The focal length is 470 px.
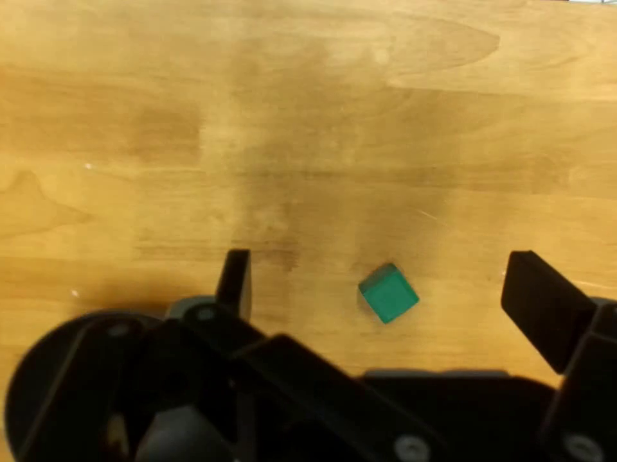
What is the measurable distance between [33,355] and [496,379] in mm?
340

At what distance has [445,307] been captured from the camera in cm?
40.2

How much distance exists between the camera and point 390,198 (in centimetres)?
38.9

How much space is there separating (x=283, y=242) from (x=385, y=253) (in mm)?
86

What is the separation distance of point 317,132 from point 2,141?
0.836 feet

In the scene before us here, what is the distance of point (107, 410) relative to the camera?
81 millimetres

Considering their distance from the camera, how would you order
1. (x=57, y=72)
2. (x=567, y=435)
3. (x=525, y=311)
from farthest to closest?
(x=57, y=72) > (x=525, y=311) > (x=567, y=435)

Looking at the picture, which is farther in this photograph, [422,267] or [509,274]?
[422,267]

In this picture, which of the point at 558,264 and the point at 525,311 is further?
the point at 558,264

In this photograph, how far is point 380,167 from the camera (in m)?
0.386

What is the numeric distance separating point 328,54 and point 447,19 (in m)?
0.097

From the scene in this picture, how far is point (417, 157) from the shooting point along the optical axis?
0.385 meters

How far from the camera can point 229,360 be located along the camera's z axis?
0.094 metres

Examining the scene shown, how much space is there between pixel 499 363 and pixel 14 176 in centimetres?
43.4

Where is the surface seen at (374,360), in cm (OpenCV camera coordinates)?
(5.6, 11.1, 40.7)

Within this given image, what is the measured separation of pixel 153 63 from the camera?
0.371 m

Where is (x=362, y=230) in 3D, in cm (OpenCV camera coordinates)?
(4.4, -0.1, 39.2)

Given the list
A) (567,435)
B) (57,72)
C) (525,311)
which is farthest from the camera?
(57,72)

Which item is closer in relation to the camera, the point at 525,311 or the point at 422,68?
the point at 525,311

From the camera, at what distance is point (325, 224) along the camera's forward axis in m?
0.391

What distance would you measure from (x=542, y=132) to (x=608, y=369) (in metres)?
0.340

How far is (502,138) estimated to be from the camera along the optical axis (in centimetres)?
38.5

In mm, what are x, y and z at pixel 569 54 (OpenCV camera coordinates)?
(205, -139, 378)
